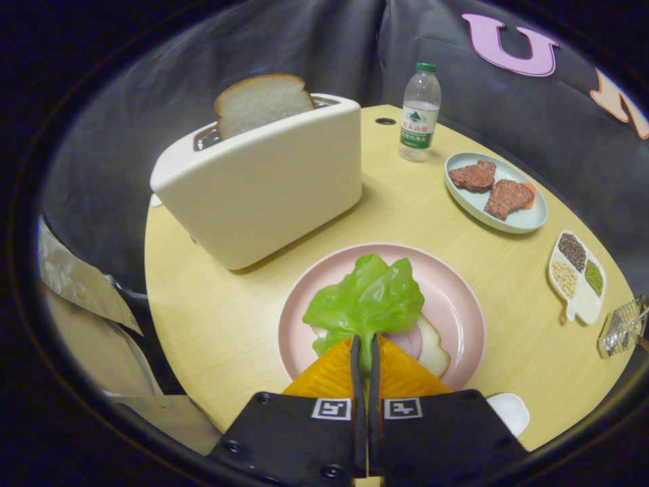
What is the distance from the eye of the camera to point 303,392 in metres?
0.076

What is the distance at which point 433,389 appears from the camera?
67 millimetres

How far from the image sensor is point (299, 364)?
19.1 centimetres

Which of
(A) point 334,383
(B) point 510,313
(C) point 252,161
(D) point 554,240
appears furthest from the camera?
(D) point 554,240

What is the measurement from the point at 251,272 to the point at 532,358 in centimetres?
39.8

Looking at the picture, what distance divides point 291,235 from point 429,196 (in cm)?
22.6

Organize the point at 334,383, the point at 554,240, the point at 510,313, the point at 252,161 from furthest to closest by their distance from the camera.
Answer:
1. the point at 554,240
2. the point at 510,313
3. the point at 252,161
4. the point at 334,383

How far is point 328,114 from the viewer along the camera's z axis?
0.171m

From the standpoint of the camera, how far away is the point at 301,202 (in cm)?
24.4

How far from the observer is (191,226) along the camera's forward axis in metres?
0.183

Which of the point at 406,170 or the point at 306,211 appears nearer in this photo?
the point at 306,211

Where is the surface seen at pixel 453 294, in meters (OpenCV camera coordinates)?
(0.138, 0.064, 0.204)

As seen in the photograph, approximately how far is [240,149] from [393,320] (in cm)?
18.8

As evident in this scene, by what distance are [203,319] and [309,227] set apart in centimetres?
20.3

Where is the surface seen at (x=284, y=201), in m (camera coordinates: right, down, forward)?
(-0.043, -0.050, 0.229)

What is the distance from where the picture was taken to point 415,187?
337mm

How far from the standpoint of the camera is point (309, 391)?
0.077 metres

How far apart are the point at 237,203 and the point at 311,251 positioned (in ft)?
0.412

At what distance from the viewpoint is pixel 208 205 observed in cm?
17.8

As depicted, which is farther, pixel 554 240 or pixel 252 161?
pixel 554 240

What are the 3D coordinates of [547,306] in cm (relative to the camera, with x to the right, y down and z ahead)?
(30.7, 10.1, 17.9)

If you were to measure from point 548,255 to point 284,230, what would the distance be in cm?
40.8

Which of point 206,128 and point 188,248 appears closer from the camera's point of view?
point 206,128
